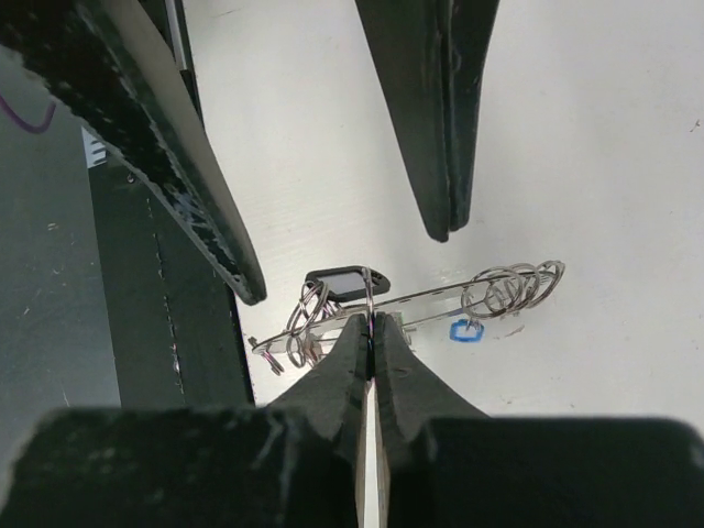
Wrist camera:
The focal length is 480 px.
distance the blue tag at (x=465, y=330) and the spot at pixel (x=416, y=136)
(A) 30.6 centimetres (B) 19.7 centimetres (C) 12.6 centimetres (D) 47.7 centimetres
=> A
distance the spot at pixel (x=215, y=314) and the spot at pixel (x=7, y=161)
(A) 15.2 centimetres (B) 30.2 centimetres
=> B
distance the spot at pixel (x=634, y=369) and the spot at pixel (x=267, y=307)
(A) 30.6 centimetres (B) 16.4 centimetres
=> A
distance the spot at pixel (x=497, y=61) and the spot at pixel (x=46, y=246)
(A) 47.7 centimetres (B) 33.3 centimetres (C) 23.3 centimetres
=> A
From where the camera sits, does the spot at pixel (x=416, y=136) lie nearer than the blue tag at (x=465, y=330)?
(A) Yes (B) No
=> A
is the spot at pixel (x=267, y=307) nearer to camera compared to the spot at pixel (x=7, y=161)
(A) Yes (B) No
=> A
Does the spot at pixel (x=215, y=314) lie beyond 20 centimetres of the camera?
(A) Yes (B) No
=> A
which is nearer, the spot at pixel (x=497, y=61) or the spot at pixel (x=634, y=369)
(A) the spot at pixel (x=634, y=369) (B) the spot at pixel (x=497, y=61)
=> A
